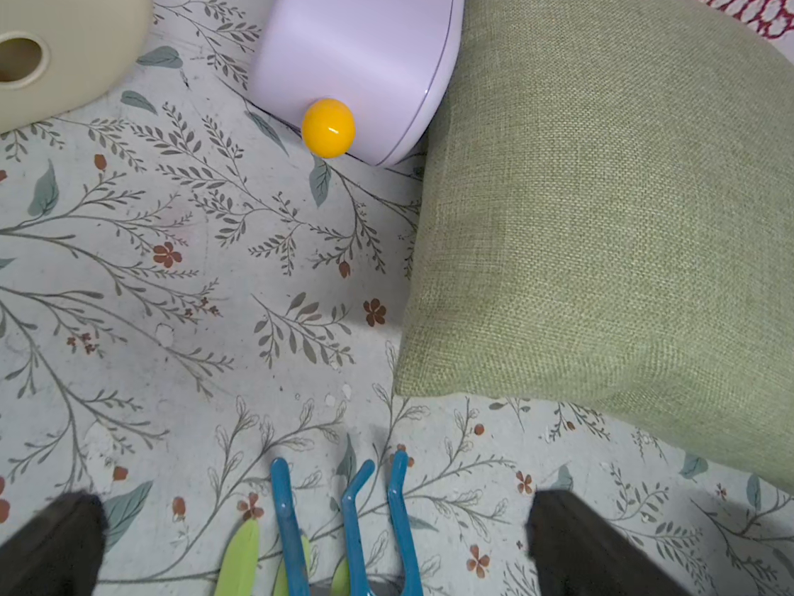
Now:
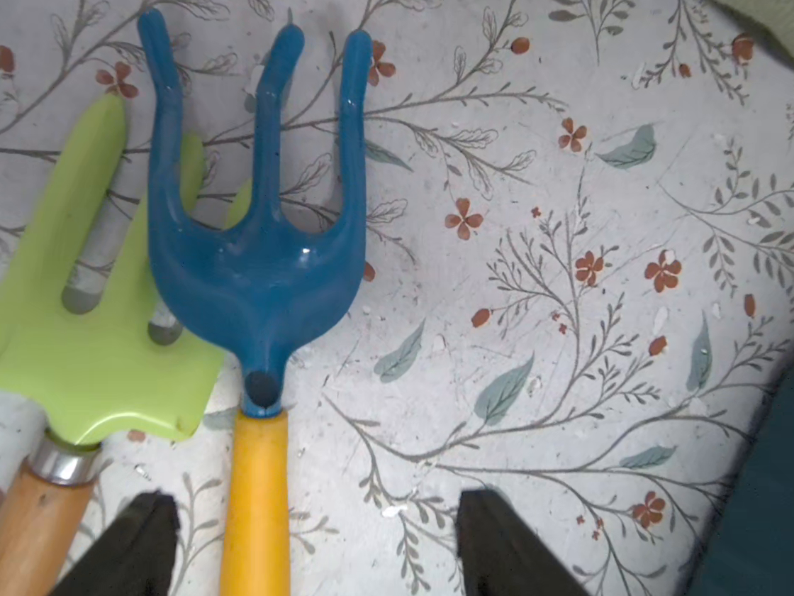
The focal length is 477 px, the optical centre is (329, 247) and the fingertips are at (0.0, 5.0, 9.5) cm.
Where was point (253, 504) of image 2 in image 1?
out of view
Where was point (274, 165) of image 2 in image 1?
[358, 552]
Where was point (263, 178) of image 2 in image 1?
[354, 565]
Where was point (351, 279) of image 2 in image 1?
out of view
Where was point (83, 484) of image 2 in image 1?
out of view
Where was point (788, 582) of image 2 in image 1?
out of view
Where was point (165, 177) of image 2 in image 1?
[297, 579]
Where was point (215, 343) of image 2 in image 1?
out of view
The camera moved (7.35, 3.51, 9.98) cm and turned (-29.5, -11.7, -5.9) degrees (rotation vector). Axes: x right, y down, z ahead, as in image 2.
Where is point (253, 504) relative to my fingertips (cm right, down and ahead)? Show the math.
Match in image 1: out of view, so can't triangulate
Depth by eye ≈ 14.4 cm
Right of the camera ≈ -2.3 cm
Down from the camera ≈ 7.3 cm
From the fingertips = (right, down, depth) - fingertips = (-2.3, 7.3, 14.4) - (0.0, 5.0, 9.5) = (-2.3, 2.3, 4.9) cm
If I closed now, would that point be between the fingertips? no
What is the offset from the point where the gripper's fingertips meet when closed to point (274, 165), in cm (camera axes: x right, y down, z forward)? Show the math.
Match in image 1: (358, 552)
Lens distortion: small
With the camera's turn undone = (358, 552) rotated by (29.5, 11.7, 5.9) degrees = (431, 282)
Shift in x = 431 - 274 = 157 px
Pixels from centre = 431 - 329 = 102 px
Depth = (focal length · move right - pixels from centre · move ahead) / shift = (477 · 7.35 - 102 · 9.98) / 157 = (3505.95 - 1017.96) / 157 = 2487.99 / 157 = 15.8 cm
Right of the camera ≈ -1.8 cm
Down from the camera ≈ -2.5 cm
From the fingertips = (right, down, depth) - fingertips = (-1.8, -2.5, 15.8) - (0.0, 5.0, 9.5) = (-1.8, -7.5, 6.3) cm
If I closed now, would that point be between the fingertips? no
